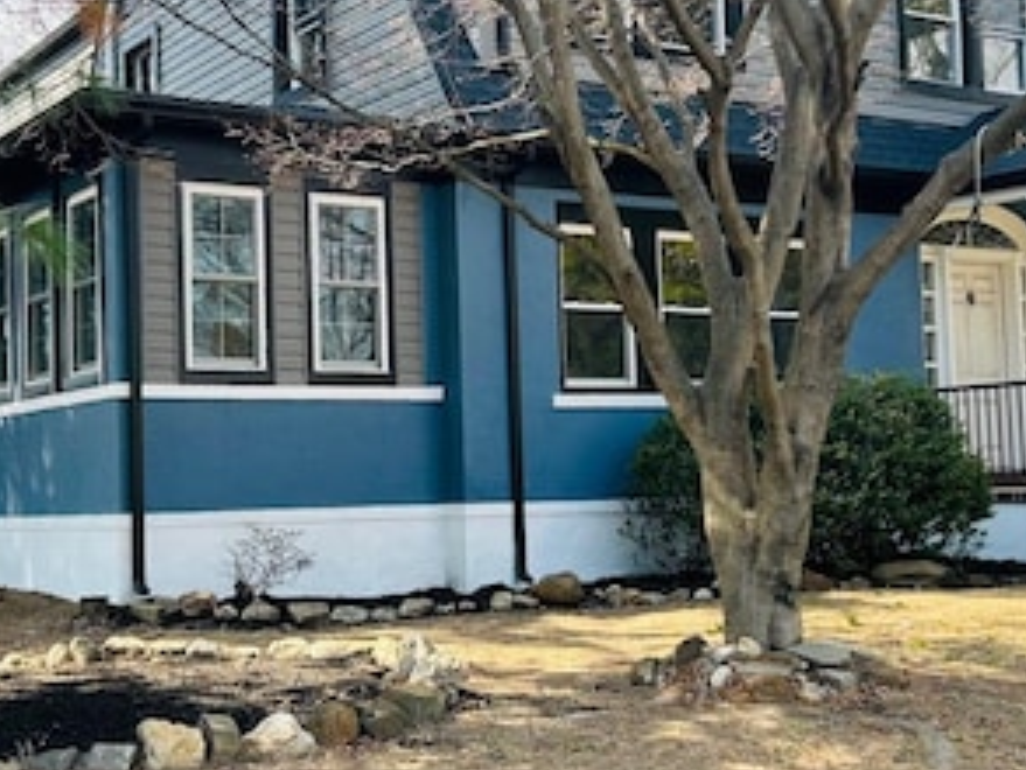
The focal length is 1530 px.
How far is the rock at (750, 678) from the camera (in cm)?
666.8
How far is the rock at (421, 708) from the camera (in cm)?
649.6
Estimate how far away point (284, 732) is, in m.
5.926
